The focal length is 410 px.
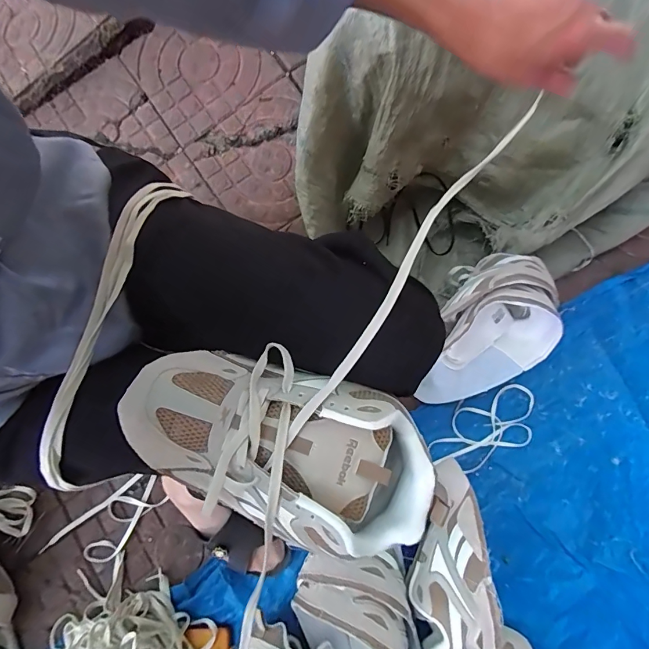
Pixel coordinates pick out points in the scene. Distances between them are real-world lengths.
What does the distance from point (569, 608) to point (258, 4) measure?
857 mm

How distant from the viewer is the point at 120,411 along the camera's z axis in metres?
0.320

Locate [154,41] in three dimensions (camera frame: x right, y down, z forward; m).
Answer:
(-0.344, -0.573, 0.827)

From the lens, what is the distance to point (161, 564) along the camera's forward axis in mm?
646

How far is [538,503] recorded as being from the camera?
2.190 feet

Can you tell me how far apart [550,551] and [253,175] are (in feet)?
2.704

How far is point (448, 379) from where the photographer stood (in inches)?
27.43

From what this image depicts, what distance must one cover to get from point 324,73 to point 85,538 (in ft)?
2.573

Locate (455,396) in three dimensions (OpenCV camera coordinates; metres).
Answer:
(0.220, 0.121, 0.693)

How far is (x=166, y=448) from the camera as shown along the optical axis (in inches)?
12.40

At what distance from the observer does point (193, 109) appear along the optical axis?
812 mm

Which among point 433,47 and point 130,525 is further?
point 130,525

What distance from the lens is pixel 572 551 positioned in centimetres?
64.8

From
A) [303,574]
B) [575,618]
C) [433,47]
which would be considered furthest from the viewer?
[575,618]

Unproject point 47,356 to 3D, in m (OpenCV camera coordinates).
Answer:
(-0.225, 0.026, 0.332)

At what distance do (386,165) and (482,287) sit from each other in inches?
8.96

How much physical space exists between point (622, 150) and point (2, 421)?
2.593ft

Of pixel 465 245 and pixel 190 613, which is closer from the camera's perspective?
pixel 190 613

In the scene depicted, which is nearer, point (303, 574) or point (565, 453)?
point (303, 574)

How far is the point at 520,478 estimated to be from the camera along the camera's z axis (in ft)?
2.215

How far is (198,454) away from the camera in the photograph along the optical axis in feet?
1.027

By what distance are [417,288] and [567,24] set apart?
207mm

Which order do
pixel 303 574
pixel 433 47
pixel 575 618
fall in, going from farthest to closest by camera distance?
pixel 575 618, pixel 303 574, pixel 433 47
